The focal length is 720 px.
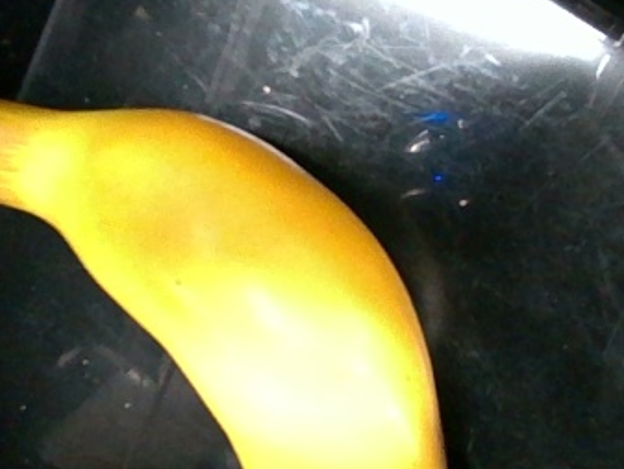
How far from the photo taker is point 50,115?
13.1 cm

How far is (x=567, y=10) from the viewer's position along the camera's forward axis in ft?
0.42

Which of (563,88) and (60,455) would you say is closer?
(563,88)

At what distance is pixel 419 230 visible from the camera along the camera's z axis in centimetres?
14.4

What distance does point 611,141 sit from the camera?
0.13m

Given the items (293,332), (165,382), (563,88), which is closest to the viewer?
(293,332)

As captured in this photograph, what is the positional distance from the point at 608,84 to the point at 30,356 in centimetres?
13.6

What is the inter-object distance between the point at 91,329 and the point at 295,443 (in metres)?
0.07

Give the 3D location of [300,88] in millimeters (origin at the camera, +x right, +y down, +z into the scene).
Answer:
(-2, -29, 144)

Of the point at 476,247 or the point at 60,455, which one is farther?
the point at 60,455

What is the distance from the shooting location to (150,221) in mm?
115

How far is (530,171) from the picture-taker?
137 mm

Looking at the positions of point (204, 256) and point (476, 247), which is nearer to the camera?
point (204, 256)

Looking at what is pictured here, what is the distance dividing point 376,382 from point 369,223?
0.04m

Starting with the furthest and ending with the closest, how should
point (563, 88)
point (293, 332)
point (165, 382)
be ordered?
1. point (165, 382)
2. point (563, 88)
3. point (293, 332)

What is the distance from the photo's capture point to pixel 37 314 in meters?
0.17

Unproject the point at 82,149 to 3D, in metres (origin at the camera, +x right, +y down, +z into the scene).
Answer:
(-0.037, -0.014, 0.122)

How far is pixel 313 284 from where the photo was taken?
111 mm

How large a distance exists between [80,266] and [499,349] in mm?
91

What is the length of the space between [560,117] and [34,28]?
4.11 inches

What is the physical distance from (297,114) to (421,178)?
0.092ft

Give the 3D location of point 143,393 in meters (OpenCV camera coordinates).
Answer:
(-0.036, 0.035, 0.165)

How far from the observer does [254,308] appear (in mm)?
111
